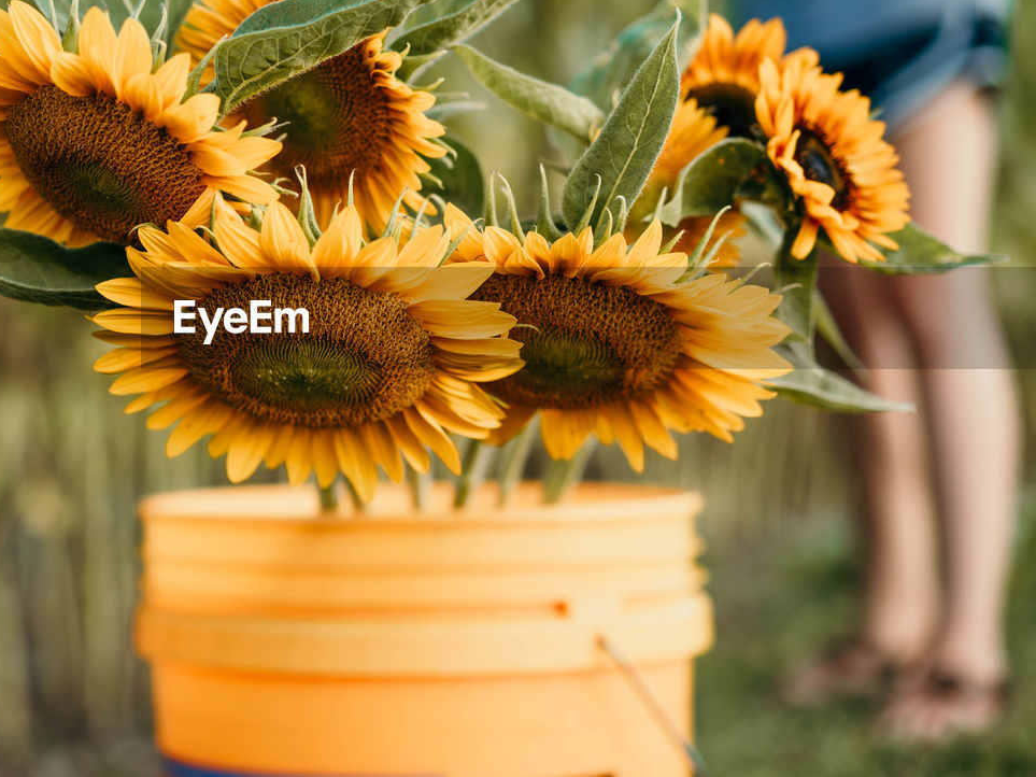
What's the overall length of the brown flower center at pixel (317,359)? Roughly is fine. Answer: 0.11 metres
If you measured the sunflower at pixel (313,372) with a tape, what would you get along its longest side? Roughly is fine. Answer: 0.19 metres
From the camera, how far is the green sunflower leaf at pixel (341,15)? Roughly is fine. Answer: 0.72 metres
